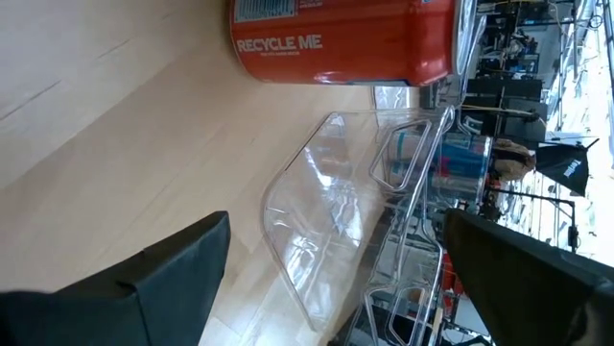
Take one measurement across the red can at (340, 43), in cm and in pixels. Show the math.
Physical span ~ 12.3 cm
Edge pixels: (232, 43), (455, 43)
Span in the image = 455 - 232 = 223 px
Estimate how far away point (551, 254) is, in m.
0.071
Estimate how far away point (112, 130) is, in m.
0.142
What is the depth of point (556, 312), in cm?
6.5
